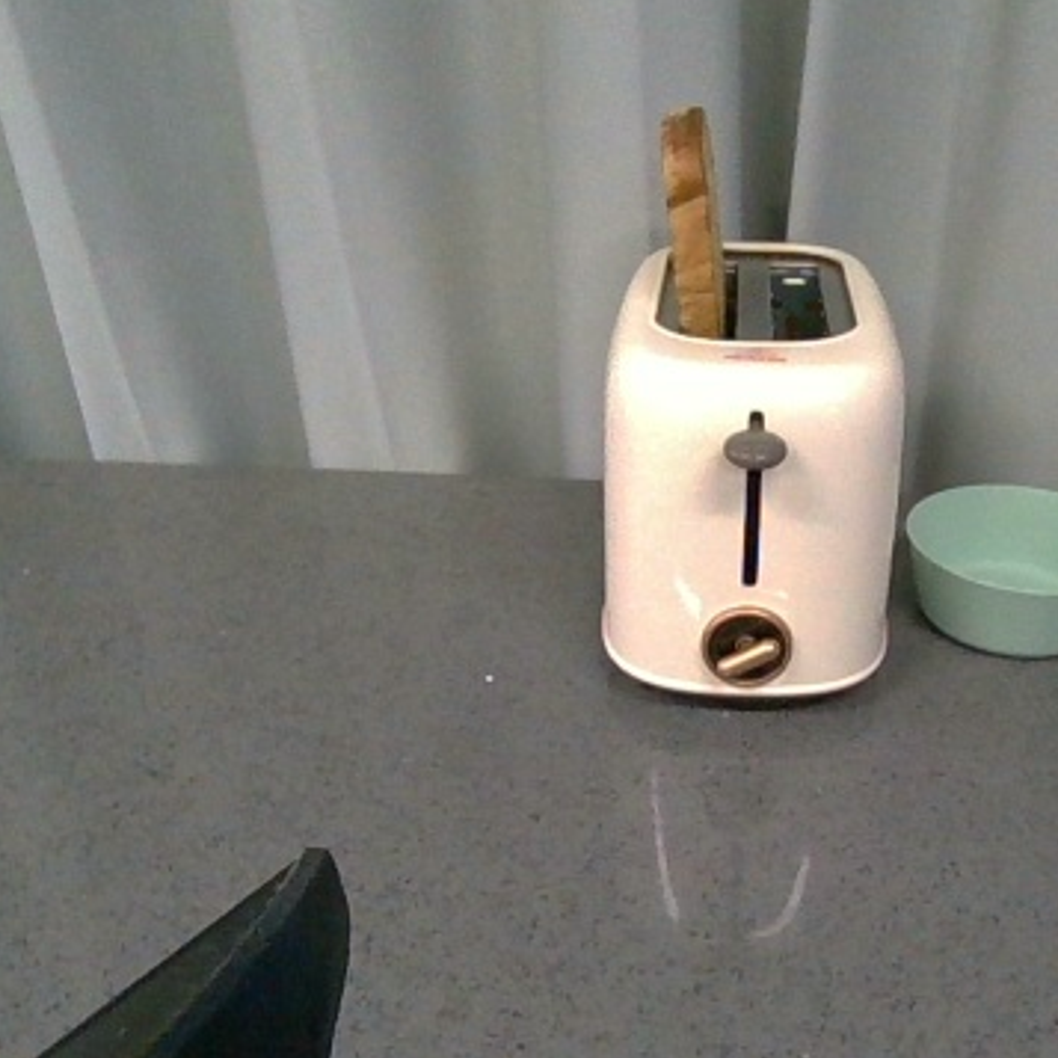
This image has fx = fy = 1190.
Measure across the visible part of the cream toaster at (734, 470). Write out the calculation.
Actual size ≈ 12.3 cm
Edges: (605, 469), (898, 473)
Size in the image = √((898 − 605)² + (473 − 469)²) = 293 px
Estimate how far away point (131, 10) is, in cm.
63.9
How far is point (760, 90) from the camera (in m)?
0.641
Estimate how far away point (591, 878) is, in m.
0.454
